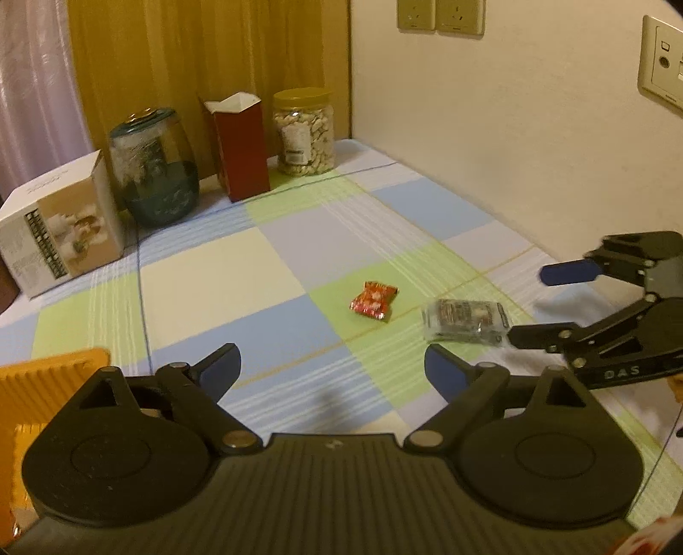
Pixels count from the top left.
### Let me know whether the white box near (60, 231) is farther from the camera than 20 centimetres.
Yes

### Work out how far the small red snack packet near (375, 300) is from the camera's viewpoint. Round it.
About 29 centimetres

### At what distance from the camera does the open red carton near (239, 145) appear? Round it.
About 41 centimetres

### The open red carton near (239, 145) and pixel (216, 316): distance? Round it.
About 25 centimetres

### From the viewpoint of this shot, is pixel (218, 132) under 20 centimetres away?
No

### How much is the distance from the small red snack packet near (375, 300) to the white box near (60, 231)? Round it.
About 40 centimetres

### Please determine how far apart pixel (187, 265) and pixel (257, 30) are. Round it.
About 42 centimetres

### Which one's further back, pixel (216, 316) or pixel (187, 265)?
Pixel (187, 265)

